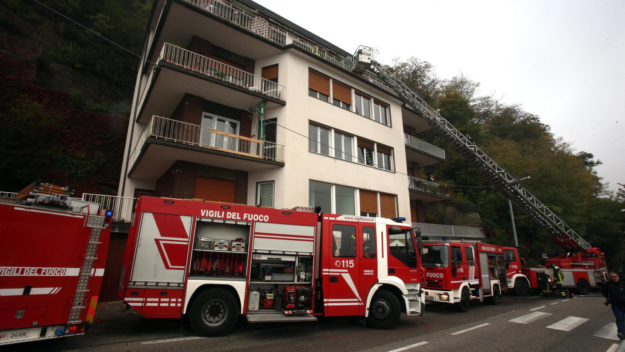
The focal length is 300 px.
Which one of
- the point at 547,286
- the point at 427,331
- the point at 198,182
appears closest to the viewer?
the point at 427,331

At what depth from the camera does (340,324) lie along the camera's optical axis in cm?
842

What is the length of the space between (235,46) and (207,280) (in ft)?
40.3

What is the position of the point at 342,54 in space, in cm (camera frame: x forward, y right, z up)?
(2156, 215, 864)

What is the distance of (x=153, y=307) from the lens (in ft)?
20.4

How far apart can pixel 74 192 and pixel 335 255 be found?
16.9 meters

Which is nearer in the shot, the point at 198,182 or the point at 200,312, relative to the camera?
the point at 200,312

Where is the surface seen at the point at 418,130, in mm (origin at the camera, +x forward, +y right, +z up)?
(26234, 9203, 3961)

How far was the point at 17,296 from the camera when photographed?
483 cm

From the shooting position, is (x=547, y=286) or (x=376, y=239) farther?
(x=547, y=286)

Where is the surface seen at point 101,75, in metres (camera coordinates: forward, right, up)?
(25.88, -18.06, 8.59)

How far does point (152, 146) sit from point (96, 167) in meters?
10.2

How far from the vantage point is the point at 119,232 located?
35.7ft

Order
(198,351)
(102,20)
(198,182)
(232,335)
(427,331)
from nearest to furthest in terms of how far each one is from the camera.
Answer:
(198,351) < (232,335) < (427,331) < (198,182) < (102,20)

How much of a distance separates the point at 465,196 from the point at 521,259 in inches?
406

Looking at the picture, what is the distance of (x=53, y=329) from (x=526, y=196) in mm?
25176

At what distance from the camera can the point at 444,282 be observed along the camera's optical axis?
37.5ft

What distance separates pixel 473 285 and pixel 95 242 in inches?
521

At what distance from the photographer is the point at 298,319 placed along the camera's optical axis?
23.2 feet

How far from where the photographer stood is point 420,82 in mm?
37844

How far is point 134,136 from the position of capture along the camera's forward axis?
17000 mm

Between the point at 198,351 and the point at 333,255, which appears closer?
the point at 198,351

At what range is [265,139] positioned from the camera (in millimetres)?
15141
